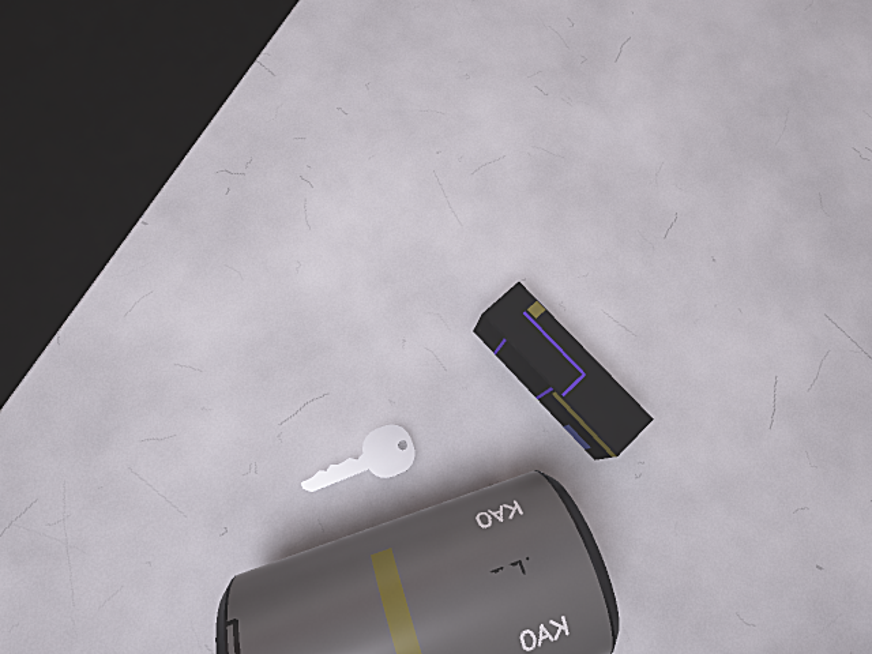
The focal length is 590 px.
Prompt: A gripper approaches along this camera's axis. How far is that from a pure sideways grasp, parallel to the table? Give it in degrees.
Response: 74°

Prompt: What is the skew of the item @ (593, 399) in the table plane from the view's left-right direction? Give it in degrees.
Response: 47°

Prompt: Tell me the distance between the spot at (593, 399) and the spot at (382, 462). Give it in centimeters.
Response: 9 centimeters

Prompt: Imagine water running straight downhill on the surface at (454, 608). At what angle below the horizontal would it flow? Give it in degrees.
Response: 7°

